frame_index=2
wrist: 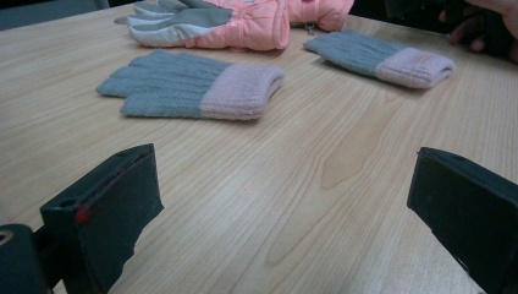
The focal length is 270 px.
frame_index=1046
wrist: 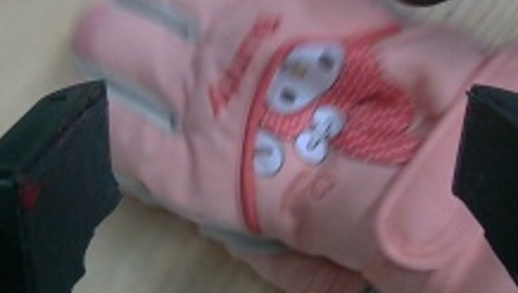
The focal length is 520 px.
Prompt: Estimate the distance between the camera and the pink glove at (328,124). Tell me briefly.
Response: It's roughly 148 millimeters from the lens.

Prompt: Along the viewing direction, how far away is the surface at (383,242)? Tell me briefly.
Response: It's roughly 133 millimeters from the lens.

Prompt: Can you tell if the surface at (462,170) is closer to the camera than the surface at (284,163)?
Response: Yes.

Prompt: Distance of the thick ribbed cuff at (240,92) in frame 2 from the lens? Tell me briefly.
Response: Roughly 213 millimeters from the viewpoint.

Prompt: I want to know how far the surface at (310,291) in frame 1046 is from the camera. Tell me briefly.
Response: 187 millimeters from the camera.

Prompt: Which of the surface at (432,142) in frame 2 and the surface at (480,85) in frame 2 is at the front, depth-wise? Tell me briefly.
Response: the surface at (432,142) in frame 2

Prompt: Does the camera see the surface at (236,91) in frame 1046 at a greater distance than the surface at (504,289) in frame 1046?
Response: Yes.

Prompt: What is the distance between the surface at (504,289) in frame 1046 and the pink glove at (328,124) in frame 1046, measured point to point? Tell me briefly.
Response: About 59 millimeters.

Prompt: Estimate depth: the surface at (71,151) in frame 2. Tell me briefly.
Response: Somewhere near 182 millimeters.

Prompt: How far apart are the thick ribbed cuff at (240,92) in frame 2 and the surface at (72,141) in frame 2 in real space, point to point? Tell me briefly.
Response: Around 129 millimeters.

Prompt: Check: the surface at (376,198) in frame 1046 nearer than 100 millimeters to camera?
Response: No.

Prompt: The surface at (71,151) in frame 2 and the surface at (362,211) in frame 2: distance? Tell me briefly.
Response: About 194 millimeters apart.

